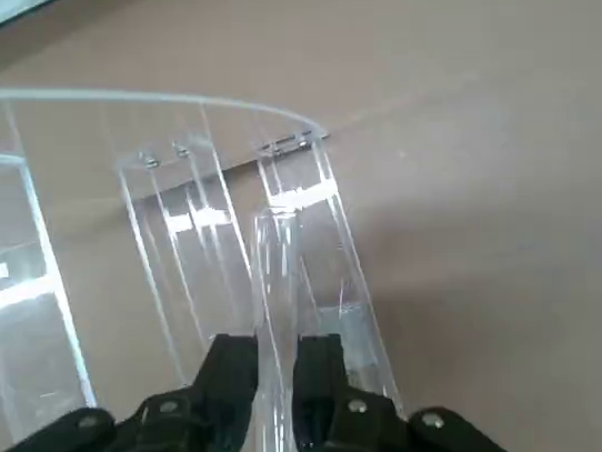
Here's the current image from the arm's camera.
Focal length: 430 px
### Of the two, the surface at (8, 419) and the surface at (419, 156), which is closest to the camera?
the surface at (419, 156)

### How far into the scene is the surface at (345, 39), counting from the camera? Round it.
31 centimetres

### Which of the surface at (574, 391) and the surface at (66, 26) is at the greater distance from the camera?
the surface at (66, 26)

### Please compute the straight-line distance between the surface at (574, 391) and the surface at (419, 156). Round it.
19 centimetres

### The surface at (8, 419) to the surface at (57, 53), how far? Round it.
32 centimetres

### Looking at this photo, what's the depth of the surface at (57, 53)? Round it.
36 centimetres

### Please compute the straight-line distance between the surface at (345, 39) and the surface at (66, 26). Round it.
23 centimetres

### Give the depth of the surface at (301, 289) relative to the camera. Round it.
32 centimetres

